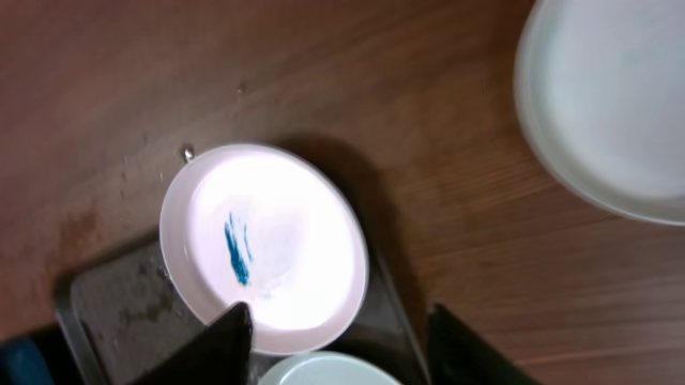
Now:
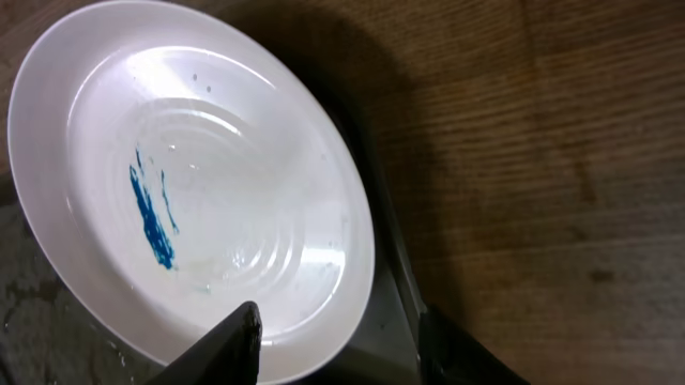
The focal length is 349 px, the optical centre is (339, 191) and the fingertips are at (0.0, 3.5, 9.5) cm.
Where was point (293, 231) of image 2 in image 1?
[319, 255]
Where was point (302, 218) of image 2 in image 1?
[323, 247]
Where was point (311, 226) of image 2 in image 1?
[328, 251]
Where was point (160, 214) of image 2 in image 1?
[241, 250]
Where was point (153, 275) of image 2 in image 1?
[235, 288]
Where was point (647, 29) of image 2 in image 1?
[483, 143]
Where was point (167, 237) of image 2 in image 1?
[245, 264]
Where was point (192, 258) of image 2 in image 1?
[260, 275]
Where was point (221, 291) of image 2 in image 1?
[277, 294]
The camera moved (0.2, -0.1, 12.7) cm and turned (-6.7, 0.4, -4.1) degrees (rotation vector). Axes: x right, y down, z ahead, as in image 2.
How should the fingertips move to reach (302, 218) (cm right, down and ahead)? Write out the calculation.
In image 1: (323, 247)
Lens distortion: small, but the point shifts too little to triangulate reliably
Estimated depth ≈ 15.8 cm
Right of the camera = (x − centre x) × depth ÷ focal length = (302 − 339) × 15.8 ÷ 349 = -1.7 cm
Down from the camera = (y − centre y) × depth ÷ focal length = (218 − 191) × 15.8 ÷ 349 = 1.2 cm
Offset = (right, down, depth) − fingertips = (-1.7, 1.2, 15.8) − (0.0, 3.5, 9.5) = (-1.7, -2.3, 6.3) cm
Between the fingers? no
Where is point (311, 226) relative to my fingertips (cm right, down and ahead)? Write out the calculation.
In image 1: (328, 251)
Lens distortion: small
Corrected for the turn = (328, 251) rotated by (6.7, -0.4, 4.1) degrees = (323, 209)
Parallax in y = 209 − 226 = -17 px
Pixels from centre = 209 − 191 = 18 px
Depth = (focal length × move down − pixels from centre × move ahead) ÷ parallax = (349 × (-0.1) − 18 × 12.7) ÷ (-17) = (-34.9 − 228.6) ÷ (-17) = -263.5 ÷ (-17) = 15.5 cm
Right of the camera = (x − centre x) × depth ÷ focal length = (311 − 339) × 15.5 ÷ 349 = -1.2 cm
Down from the camera = (y − centre y) × depth ÷ focal length = (226 − 191) × 15.5 ÷ 349 = 1.6 cm
Offset = (right, down, depth) − fingertips = (-1.2, 1.6, 15.5) − (0.0, 3.5, 9.5) = (-1.2, -1.9, 6.0) cm
Between the fingers? no
